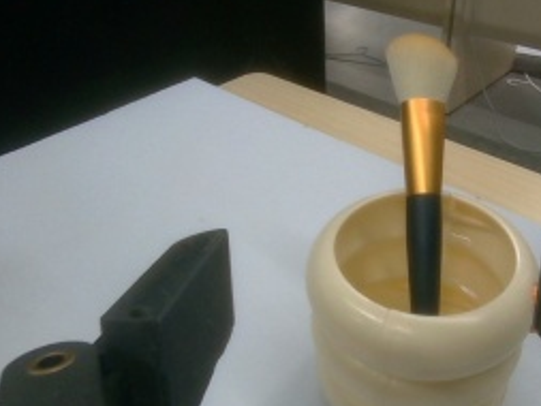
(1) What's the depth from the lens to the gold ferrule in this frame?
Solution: 8.8 in from the camera.
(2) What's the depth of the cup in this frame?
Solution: 7.2 in from the camera.
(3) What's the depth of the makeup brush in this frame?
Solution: 8.6 in from the camera.
